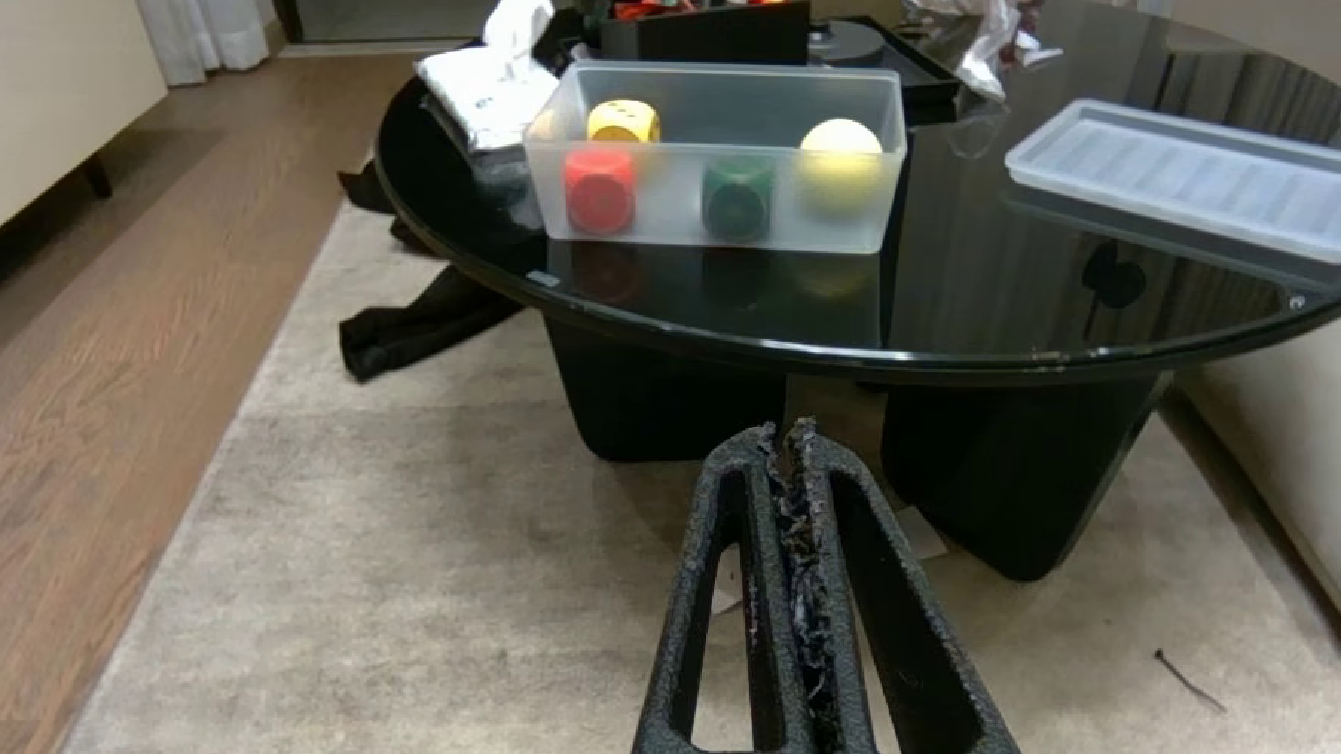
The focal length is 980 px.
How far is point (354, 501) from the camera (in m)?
1.116
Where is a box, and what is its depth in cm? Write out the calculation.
Location: (721, 186)
Edges: (526, 148), (901, 163)
Size in the image = √((901 − 526)² + (163 − 148)²) = 375 px
Real size ≈ 24.8 cm
Depth = focal length × real size ÷ size in the image = 980 × 24.8 ÷ 375 = 64.8 cm
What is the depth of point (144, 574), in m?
1.035
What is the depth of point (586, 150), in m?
0.654
